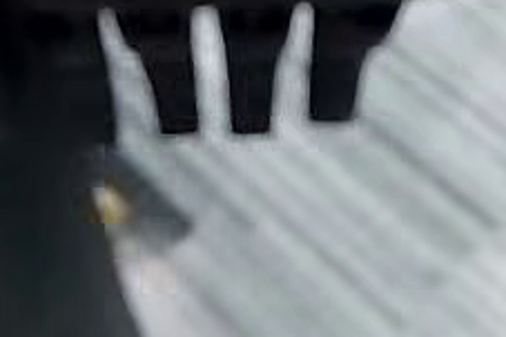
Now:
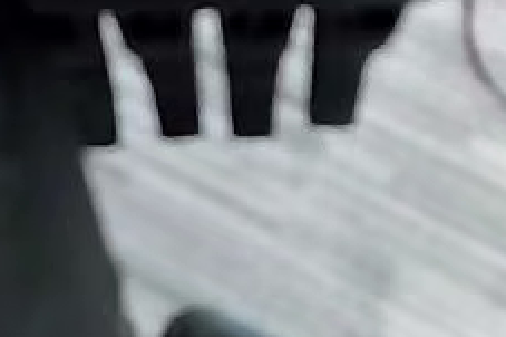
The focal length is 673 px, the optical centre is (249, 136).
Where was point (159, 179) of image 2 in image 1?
[281, 234]
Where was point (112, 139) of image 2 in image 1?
on the gripper
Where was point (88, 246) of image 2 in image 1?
on the gripper
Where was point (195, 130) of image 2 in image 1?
on the gripper
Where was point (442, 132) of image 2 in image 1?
out of view
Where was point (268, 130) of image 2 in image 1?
on the gripper
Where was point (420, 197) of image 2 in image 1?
out of view
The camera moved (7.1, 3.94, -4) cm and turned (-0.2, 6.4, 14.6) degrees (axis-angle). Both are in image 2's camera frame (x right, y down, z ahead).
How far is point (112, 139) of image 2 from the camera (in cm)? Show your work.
Same point in image 1: it moves with the camera, so can't triangulate
Estimated depth ≈ 11.6 cm
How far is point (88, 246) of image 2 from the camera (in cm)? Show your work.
Same point in image 1: it moves with the camera, so can't triangulate
Estimated depth ≈ 7.7 cm
